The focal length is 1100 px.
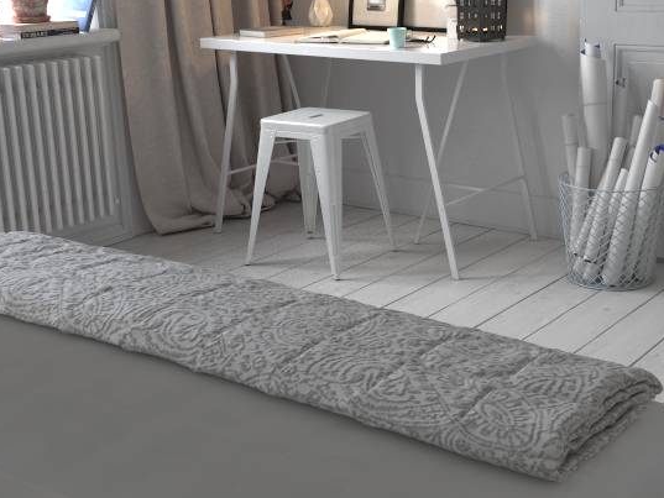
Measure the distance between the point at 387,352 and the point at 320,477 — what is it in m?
0.28

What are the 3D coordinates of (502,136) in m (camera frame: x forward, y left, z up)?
(4.24, -0.67, 0.44)

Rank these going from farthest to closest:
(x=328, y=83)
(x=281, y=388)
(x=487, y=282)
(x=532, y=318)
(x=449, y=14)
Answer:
1. (x=328, y=83)
2. (x=449, y=14)
3. (x=487, y=282)
4. (x=532, y=318)
5. (x=281, y=388)

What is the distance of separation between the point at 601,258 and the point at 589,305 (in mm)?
243

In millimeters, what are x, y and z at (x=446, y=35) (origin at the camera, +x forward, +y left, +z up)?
(4094, -433, 805)

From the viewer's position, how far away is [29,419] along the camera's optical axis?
1509 mm

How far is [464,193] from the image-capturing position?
14.5 feet

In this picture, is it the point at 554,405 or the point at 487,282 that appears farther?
the point at 487,282

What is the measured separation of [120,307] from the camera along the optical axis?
1774 millimetres

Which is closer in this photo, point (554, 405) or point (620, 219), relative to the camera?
point (554, 405)

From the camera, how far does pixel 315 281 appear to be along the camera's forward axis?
3807mm

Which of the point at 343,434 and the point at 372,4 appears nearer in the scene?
the point at 343,434

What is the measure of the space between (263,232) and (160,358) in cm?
276

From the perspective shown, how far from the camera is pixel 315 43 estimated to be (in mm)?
3903

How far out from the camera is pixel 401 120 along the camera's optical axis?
453 cm

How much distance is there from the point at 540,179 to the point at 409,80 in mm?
700

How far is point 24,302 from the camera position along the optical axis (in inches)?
73.2

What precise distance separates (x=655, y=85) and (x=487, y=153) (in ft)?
2.86

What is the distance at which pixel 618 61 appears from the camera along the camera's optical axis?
3.72 metres

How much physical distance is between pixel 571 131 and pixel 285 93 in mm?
1494

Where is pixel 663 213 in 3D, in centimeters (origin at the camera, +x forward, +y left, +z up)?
(356, -110, 12)

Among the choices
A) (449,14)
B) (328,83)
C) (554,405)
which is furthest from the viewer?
(328,83)

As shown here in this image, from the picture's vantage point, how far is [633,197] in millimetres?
3443
